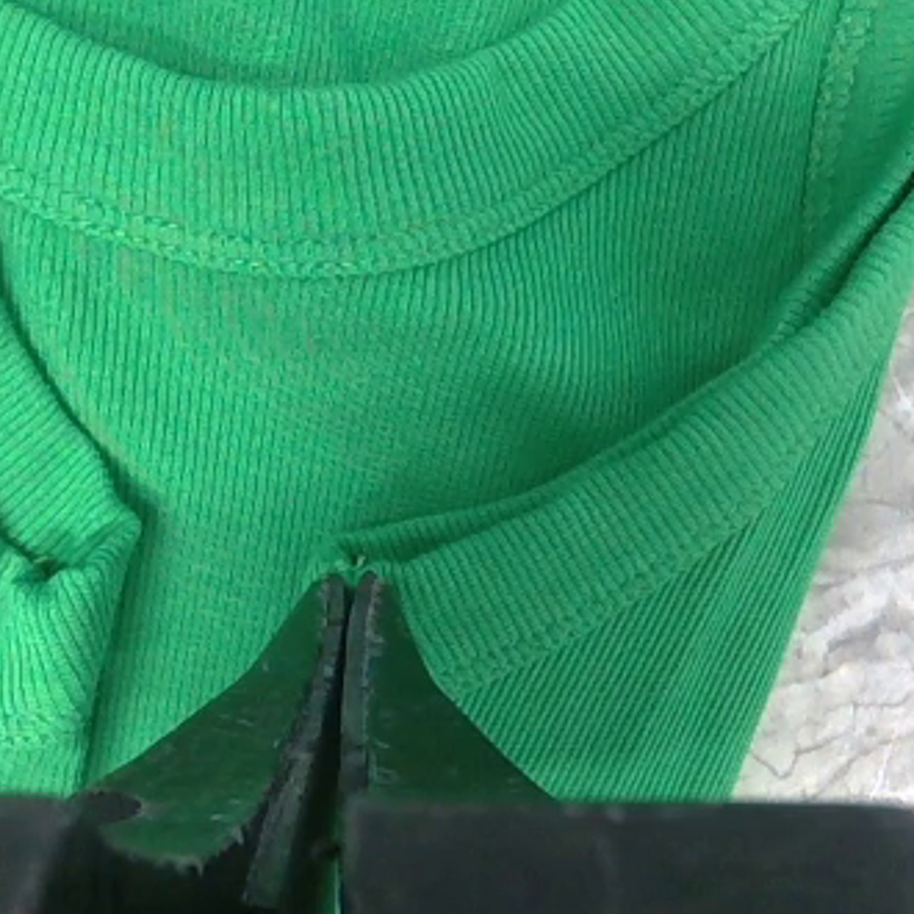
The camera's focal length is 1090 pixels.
In order to be centred horizontally, the ribbed fabric at pixel (45,239) would have to be shifted to the right.
If the ribbed fabric at pixel (45,239) were picked up and set down at the neckline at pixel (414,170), it would have traveled across the image to the right.
